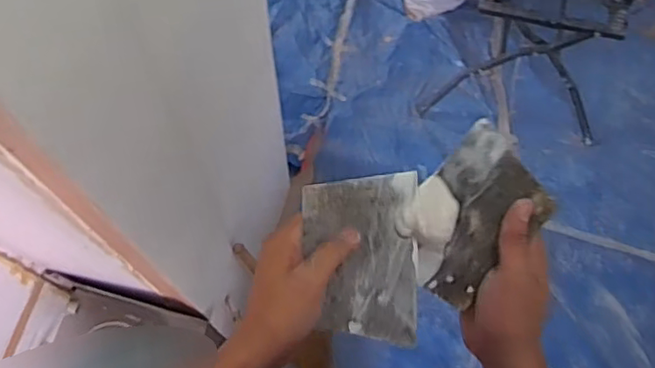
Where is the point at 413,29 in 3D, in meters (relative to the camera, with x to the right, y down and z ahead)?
(0.368, -0.659, 2.643)

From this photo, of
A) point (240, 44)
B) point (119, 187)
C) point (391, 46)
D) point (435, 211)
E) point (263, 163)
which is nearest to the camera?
point (435, 211)

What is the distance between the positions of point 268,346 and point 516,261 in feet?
0.656

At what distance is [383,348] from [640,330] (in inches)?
35.07

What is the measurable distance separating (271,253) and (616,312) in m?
1.961

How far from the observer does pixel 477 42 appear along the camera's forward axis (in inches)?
98.87

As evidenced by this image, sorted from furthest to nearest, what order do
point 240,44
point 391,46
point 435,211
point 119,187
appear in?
point 391,46, point 240,44, point 119,187, point 435,211

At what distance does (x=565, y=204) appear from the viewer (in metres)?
2.228

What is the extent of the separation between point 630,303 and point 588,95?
860 millimetres

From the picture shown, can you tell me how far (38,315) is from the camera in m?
1.358

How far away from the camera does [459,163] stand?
1.709 feet

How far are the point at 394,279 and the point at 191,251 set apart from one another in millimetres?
684

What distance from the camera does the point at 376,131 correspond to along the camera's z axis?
2392mm

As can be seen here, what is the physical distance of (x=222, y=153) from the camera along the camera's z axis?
3.980ft

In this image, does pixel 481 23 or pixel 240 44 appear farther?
pixel 481 23

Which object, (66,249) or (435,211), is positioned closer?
(435,211)

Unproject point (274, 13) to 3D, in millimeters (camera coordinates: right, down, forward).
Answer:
(-221, -709, 2580)

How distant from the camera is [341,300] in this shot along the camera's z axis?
1.666ft

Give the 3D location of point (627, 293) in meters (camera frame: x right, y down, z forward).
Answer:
(1.034, 0.376, 2.137)

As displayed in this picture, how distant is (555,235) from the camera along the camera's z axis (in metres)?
2.225

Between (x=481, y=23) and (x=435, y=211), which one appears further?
(x=481, y=23)

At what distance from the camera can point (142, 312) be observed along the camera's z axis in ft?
4.732

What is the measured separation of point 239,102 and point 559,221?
1.462m
